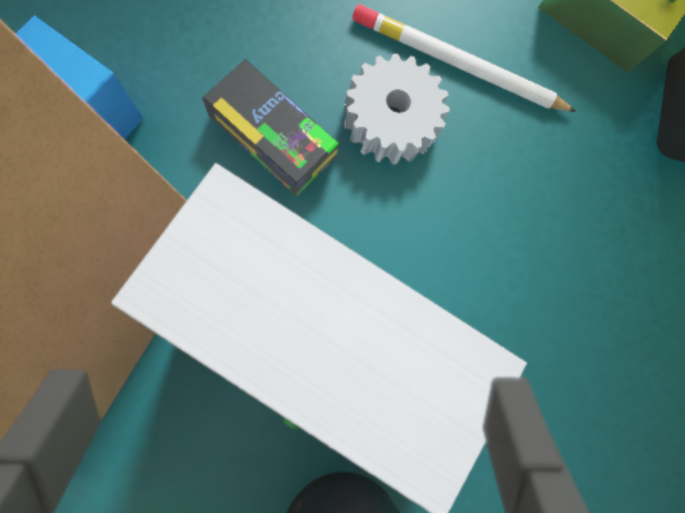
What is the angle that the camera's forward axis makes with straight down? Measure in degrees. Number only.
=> 11
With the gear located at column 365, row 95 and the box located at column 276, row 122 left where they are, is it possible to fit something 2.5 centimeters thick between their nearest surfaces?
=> no
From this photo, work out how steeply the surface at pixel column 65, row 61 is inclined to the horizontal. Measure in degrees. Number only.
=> 0
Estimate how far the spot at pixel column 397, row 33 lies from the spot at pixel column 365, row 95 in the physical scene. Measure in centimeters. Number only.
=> 5.0
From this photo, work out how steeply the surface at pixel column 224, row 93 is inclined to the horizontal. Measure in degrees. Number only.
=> 0
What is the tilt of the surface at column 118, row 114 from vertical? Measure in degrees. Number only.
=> 0
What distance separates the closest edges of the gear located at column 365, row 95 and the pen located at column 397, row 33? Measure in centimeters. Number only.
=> 1.6
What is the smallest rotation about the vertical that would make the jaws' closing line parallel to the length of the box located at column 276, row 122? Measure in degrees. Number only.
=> 41
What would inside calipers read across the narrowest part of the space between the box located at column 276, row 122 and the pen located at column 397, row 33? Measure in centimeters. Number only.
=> 6.5
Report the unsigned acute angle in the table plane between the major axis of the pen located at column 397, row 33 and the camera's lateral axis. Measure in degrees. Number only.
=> 24
